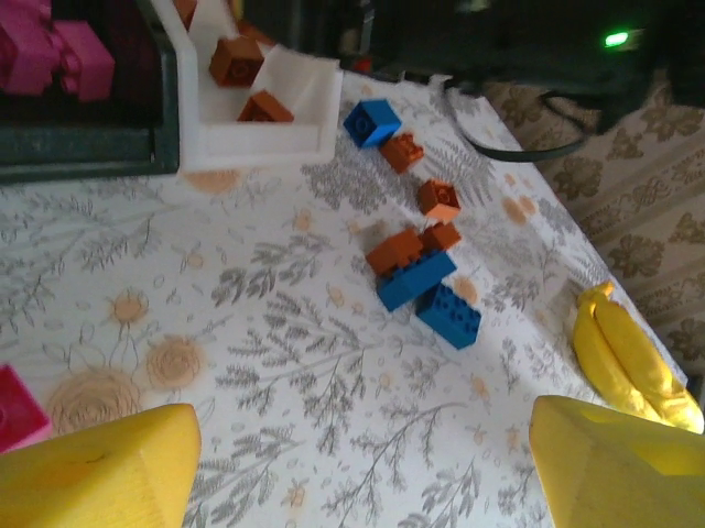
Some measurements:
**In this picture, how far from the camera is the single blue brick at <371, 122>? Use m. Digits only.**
0.394

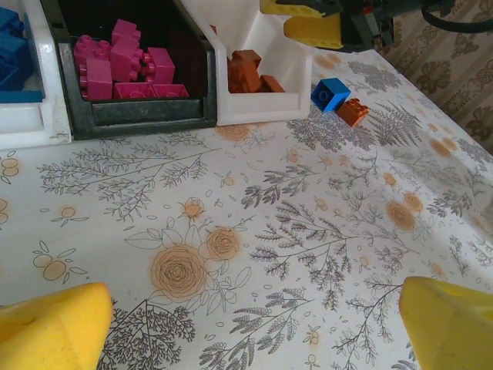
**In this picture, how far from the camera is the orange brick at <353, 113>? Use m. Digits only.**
0.414

